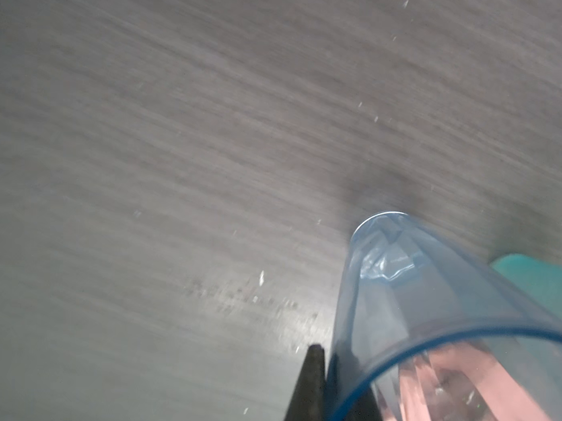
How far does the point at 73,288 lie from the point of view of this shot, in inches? Approximately 9.6 in.
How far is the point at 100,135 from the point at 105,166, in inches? Approximately 0.8 in.
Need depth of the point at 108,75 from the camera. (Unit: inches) Approximately 8.1 in.
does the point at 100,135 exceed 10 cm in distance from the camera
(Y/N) Y.
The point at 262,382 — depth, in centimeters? Approximately 24.4 cm.
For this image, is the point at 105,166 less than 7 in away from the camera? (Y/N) N.
